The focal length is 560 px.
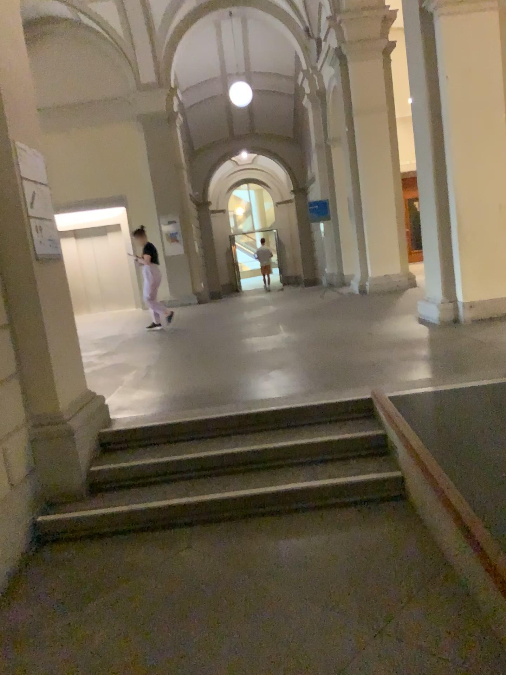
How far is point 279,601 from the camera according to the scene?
2.33 meters

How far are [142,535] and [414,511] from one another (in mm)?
1439

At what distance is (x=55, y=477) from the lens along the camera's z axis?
3312mm

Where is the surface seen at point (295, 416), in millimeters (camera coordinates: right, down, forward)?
(272, 536, 3734)

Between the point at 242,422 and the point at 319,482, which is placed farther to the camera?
the point at 242,422

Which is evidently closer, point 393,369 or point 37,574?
point 37,574

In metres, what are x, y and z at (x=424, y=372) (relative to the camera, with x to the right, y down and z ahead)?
(1.24, 0.26, 4.10)

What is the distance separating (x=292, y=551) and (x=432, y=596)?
2.27 ft

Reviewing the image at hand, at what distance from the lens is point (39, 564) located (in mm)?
2877

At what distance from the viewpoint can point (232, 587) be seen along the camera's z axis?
8.07ft

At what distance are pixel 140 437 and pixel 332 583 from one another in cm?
174

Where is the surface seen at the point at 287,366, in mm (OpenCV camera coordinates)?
(285, 265, 4828)

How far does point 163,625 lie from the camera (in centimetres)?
227

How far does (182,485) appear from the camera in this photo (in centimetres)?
332

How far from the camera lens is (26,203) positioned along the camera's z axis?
128 inches

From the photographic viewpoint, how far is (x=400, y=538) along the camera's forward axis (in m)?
2.67

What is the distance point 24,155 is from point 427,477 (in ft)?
9.10

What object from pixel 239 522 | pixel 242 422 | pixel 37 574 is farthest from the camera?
pixel 242 422

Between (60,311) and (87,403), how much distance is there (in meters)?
0.61

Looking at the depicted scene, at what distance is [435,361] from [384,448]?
47.6 inches

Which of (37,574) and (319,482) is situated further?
(319,482)

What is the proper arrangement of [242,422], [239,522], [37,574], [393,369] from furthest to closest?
1. [393,369]
2. [242,422]
3. [239,522]
4. [37,574]

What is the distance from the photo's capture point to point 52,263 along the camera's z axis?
3.56m
